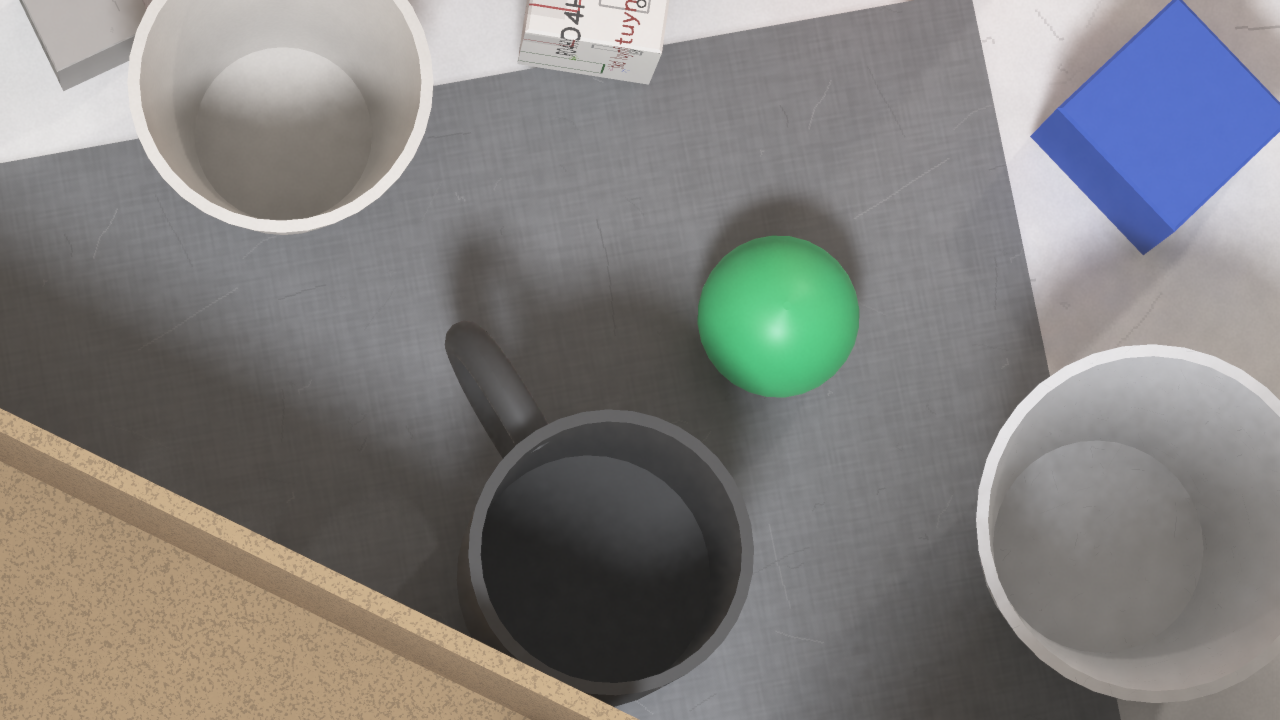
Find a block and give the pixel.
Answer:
(1161,126)

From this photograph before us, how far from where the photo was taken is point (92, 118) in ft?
3.716

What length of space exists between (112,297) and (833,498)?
200 mm

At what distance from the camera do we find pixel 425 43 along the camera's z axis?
1060 mm

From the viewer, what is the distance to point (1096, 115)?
1.107m

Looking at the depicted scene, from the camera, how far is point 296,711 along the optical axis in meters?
1.114

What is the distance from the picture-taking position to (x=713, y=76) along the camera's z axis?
45.11 inches

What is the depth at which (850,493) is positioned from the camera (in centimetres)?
113.5

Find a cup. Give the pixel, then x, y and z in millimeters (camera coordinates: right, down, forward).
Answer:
(1139, 523), at (134, 44, 1136)

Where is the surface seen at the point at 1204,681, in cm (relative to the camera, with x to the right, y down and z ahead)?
(14.1, 8.1, 105.7)

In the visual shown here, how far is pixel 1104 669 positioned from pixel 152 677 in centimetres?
24.9

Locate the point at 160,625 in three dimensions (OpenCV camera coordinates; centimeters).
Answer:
(-12.7, 7.0, 111.4)

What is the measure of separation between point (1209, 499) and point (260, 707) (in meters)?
0.258

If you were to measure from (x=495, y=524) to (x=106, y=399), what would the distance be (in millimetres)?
109

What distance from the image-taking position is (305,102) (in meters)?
1.132

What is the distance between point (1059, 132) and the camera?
1.124 m
